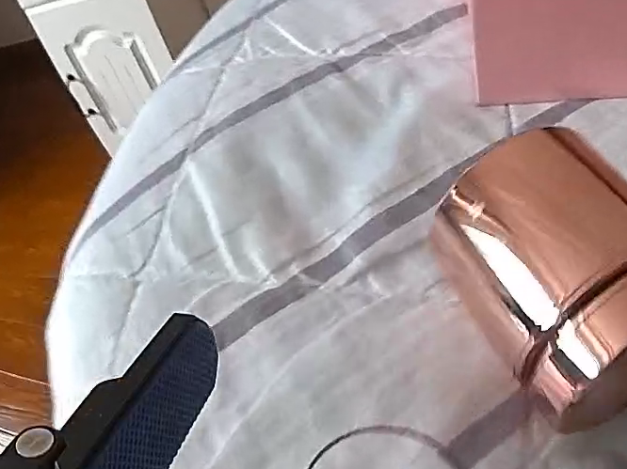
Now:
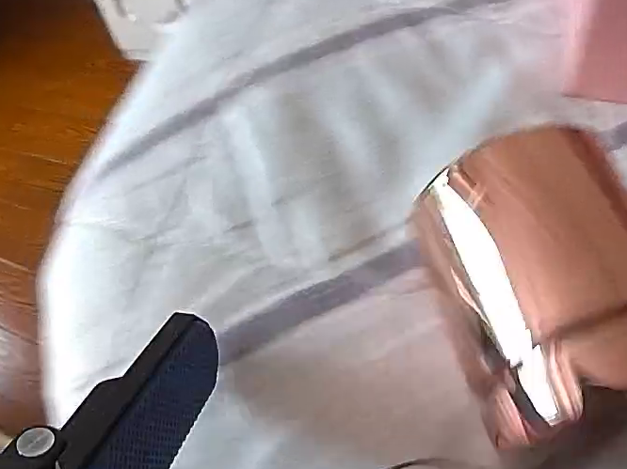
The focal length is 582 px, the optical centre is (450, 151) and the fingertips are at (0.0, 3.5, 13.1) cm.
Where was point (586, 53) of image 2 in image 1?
[481, 63]
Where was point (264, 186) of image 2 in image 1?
[219, 220]
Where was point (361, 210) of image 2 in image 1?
[301, 227]
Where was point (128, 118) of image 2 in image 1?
[106, 187]
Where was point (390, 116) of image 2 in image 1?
[320, 147]
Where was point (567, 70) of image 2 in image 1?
[476, 83]
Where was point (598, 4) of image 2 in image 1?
[478, 17]
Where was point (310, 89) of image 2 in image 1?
[253, 137]
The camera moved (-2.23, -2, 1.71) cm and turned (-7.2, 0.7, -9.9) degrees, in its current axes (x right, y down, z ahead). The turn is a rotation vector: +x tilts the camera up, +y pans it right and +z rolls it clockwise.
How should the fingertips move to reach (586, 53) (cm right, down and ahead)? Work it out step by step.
Match in image 1: (481, 63)
Lens distortion: small
With the camera's turn undone = (481, 63) rotated by (7.2, -0.7, 9.9) degrees = (496, -7)
Disparity in x = 496 - 586 = -90 px
Pixels from centre = 496 - 450 = 46 px
Depth = (focal length * move right - pixels from centre * move ahead) / disparity = (582 * (-2.23) - 46 * 1.71) / (-90) = (-1297.86 - 78.66) / (-90) = -1376.52 / (-90) = 15.3 cm
Right of the camera ≈ 3.7 cm
Down from the camera ≈ -2.7 cm
Offset = (right, down, depth) - fingertips = (3.7, -2.7, 15.3) - (0.0, 3.5, 13.1) = (3.7, -6.2, 2.2) cm
Between the fingers? no
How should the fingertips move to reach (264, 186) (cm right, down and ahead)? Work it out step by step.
Match in image 1: (219, 220)
Lens distortion: large, but it has little effect on this depth
With the camera's turn undone = (219, 220) rotated by (7.2, -0.7, 9.9) degrees = (209, 106)
Disparity in y = 106 - 186 = -80 px
Pixels from centre = 106 - 151 = -45 px
Depth = (focal length * move down - pixels from centre * move ahead) / disparity = (582 * (-2) - (-45) * 1.71) / (-80) = (-1164 - (-76.95)) / (-80) = -1087.05 / (-80) = 13.6 cm
Right of the camera ≈ -4.5 cm
Down from the camera ≈ 0.8 cm
Offset = (right, down, depth) - fingertips = (-4.5, 0.8, 13.6) - (0.0, 3.5, 13.1) = (-4.5, -2.7, 0.5) cm
Between the fingers? no
